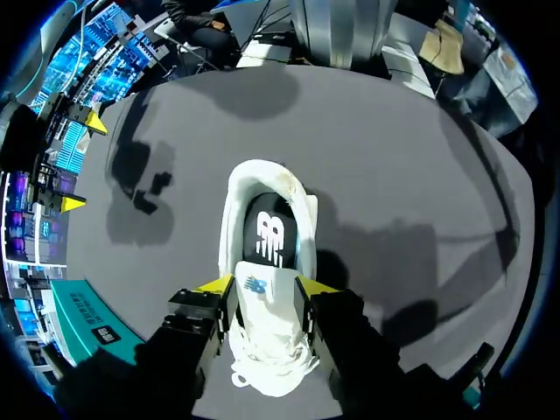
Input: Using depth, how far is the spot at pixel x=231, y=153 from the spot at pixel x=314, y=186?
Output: 13.2 centimetres
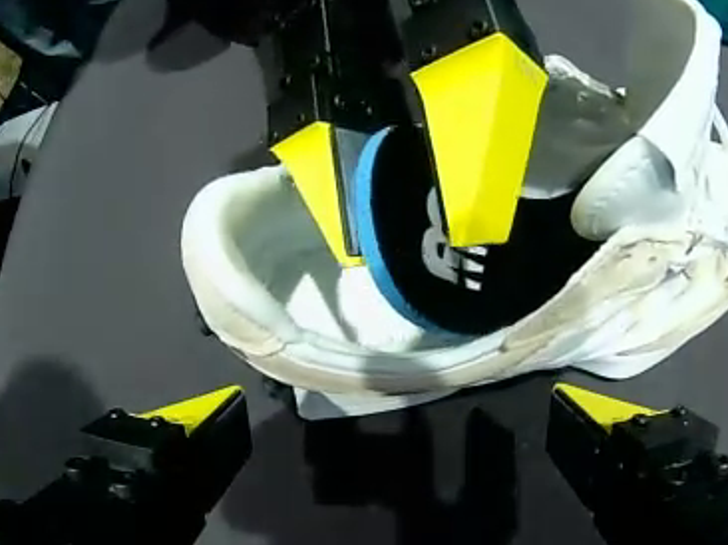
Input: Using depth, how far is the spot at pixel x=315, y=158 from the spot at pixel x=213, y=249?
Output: 3.2 centimetres
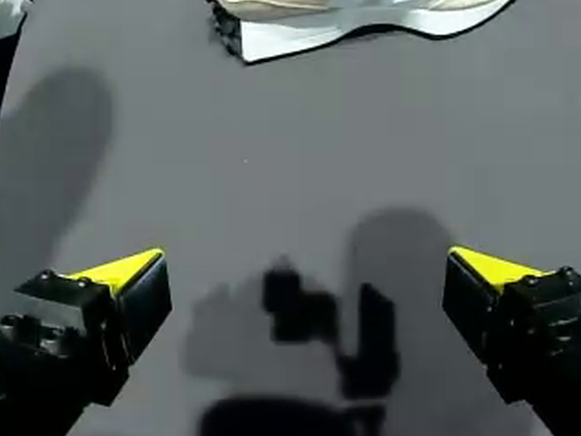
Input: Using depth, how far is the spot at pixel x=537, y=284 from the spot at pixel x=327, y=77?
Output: 23.3 centimetres
